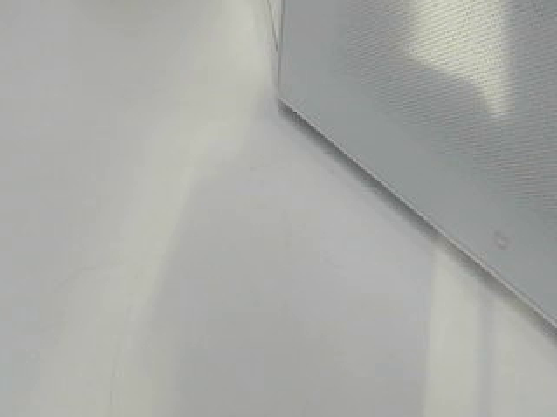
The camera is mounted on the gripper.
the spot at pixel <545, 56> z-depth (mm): 361
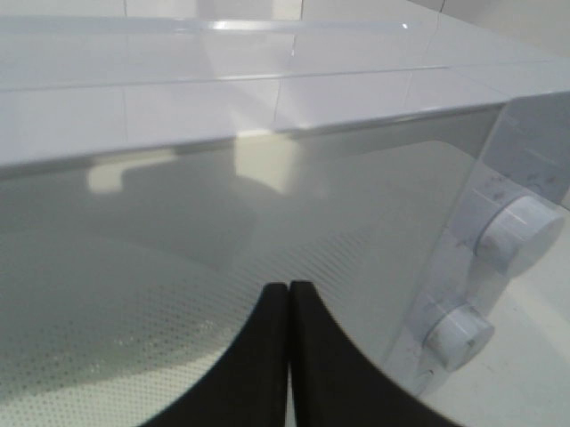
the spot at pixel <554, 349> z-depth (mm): 408
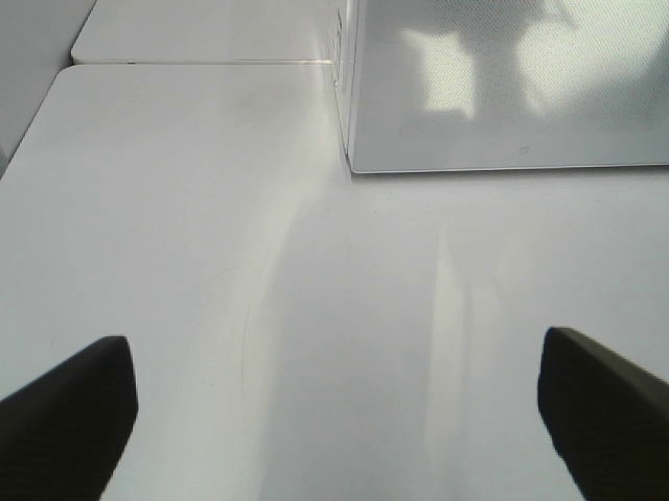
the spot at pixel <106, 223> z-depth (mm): 487
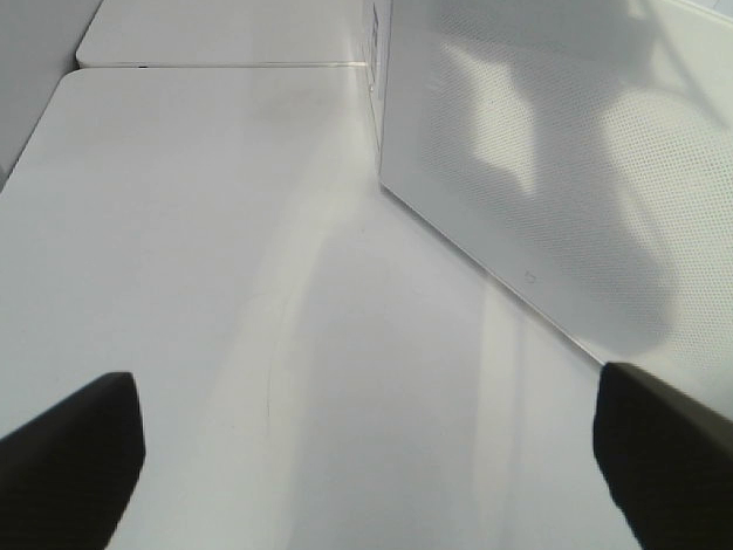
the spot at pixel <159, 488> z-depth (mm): 360
